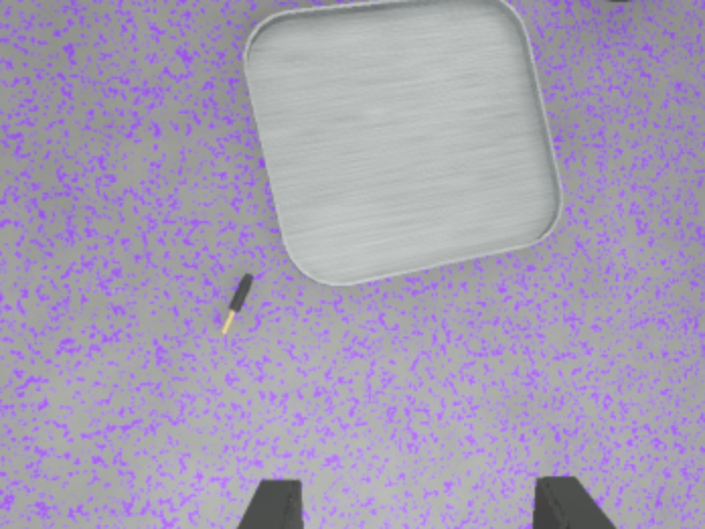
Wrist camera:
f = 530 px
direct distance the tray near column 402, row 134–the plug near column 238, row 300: 0.177m
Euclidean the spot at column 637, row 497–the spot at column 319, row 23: 0.454m
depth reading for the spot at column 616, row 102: 0.451m
